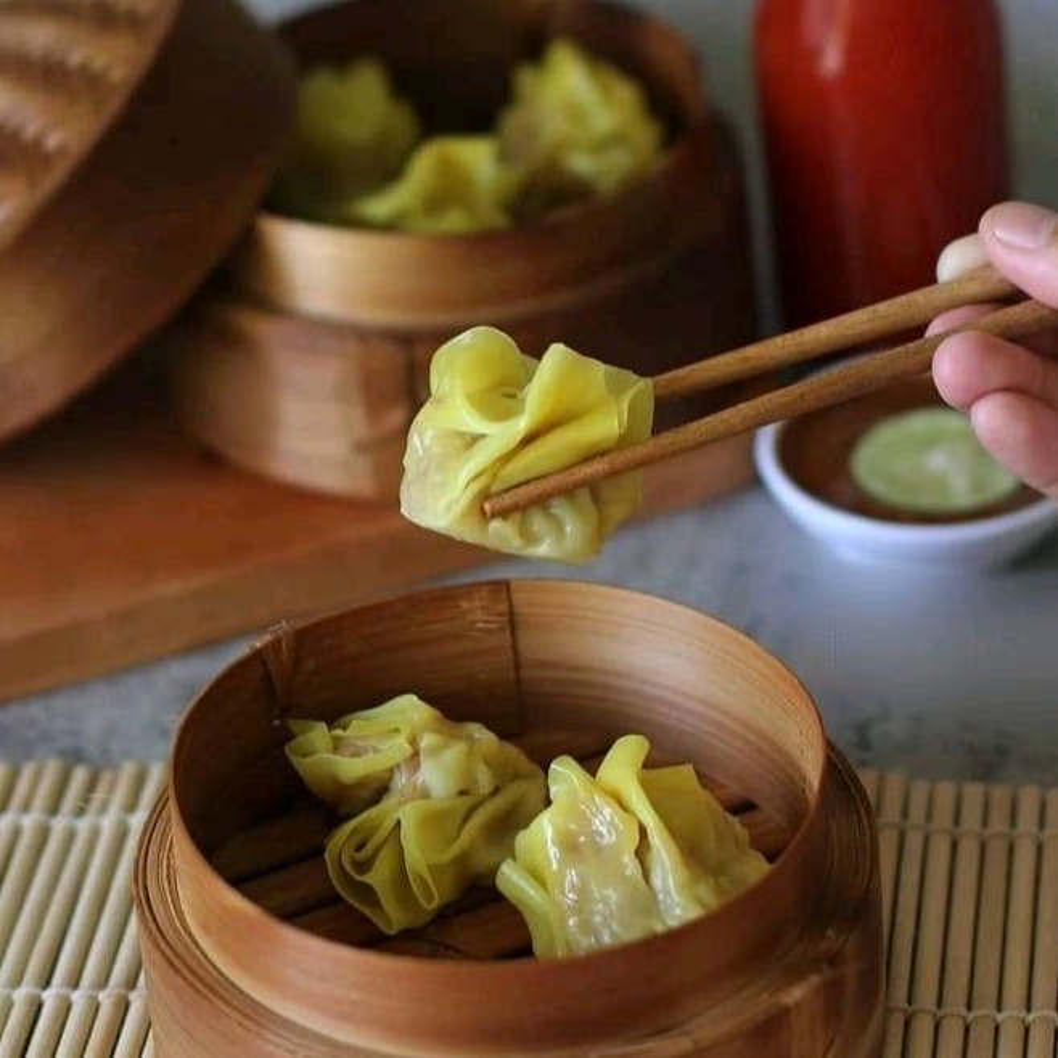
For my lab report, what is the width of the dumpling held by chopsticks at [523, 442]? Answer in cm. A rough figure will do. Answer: 5
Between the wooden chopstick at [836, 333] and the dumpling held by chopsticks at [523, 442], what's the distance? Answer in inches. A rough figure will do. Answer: 3
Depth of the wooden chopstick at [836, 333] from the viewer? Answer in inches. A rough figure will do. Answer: 25
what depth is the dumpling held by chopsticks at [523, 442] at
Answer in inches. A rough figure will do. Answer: 24
